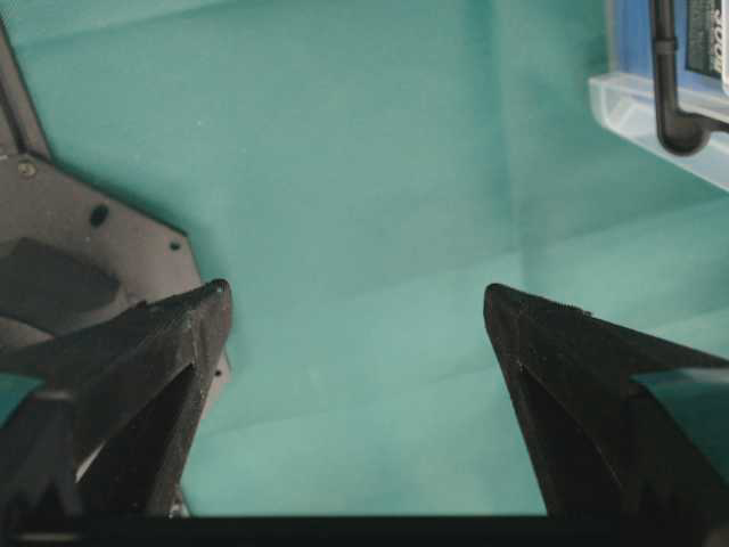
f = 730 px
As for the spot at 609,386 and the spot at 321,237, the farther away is the spot at 321,237.
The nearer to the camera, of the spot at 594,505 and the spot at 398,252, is the spot at 594,505.
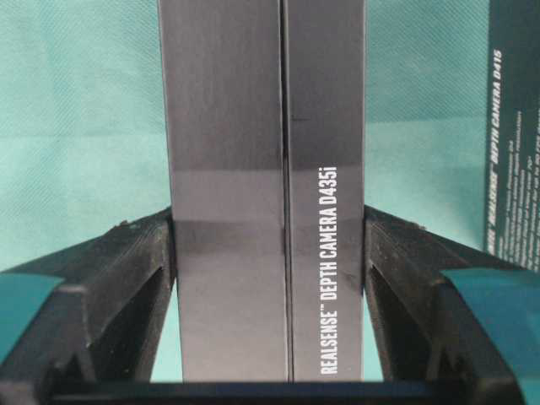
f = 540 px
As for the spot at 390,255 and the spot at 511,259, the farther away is the spot at 511,259.
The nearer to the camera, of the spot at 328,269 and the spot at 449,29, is the spot at 328,269.
